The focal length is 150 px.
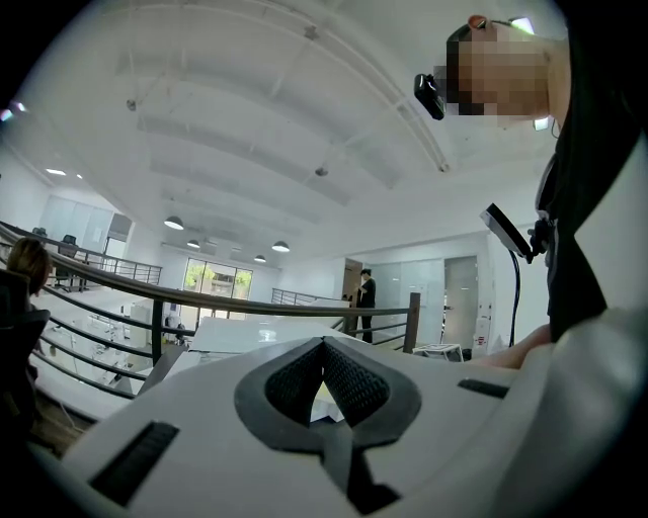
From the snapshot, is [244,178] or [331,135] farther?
[244,178]

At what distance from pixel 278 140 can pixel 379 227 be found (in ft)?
8.896

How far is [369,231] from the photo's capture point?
3430 mm

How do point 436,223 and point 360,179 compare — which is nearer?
point 436,223

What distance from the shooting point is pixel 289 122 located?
203.4 cm

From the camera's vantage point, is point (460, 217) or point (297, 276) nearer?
point (460, 217)

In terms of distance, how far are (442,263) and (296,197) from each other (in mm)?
4543

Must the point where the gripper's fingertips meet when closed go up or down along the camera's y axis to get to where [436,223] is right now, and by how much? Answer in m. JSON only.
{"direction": "up", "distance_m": 0.702}

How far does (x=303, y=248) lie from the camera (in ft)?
18.277

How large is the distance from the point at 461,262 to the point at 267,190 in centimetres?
564.3

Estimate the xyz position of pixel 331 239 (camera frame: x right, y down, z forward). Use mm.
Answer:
(258, -619, 4428)

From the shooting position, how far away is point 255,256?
20.464ft

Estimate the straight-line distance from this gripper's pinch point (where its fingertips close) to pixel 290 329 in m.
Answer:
0.476

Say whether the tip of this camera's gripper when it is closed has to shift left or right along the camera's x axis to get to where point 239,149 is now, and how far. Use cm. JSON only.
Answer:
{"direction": "left", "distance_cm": 175.0}

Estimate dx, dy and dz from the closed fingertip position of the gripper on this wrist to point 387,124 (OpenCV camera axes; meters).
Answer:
(0.988, -2.150, 1.696)

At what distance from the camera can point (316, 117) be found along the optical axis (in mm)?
1896

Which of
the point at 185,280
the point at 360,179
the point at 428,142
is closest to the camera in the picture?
the point at 428,142

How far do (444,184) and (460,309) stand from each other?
308.5 centimetres

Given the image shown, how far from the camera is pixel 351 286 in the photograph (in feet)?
20.376

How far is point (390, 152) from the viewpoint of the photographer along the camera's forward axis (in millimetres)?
2308

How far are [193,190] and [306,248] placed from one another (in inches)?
160.33

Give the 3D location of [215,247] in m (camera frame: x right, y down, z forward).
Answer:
(-4.492, -0.549, 5.648)

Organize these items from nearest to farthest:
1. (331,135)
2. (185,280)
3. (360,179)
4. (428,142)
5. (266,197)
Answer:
(428,142), (331,135), (360,179), (266,197), (185,280)

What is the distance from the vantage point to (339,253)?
402.4 centimetres

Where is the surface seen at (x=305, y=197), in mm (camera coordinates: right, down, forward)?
(-498, -1795, 4184)

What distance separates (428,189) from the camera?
7.969ft

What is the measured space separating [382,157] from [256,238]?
5.494m
